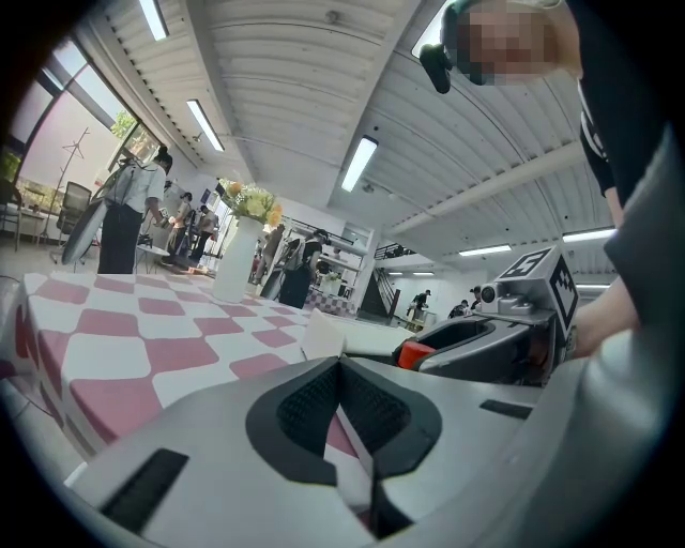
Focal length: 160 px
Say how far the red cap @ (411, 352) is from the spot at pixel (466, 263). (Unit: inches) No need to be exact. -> roughly 237 inches
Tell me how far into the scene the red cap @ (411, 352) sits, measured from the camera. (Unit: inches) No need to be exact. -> roughly 5 inches
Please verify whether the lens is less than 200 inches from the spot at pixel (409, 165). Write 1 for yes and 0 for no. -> 1
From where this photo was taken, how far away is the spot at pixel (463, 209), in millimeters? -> roughly 2481 millimeters
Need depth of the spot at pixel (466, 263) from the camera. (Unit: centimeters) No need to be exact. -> roughly 462 centimeters
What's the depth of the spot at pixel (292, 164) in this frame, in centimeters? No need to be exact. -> roughly 282 centimeters
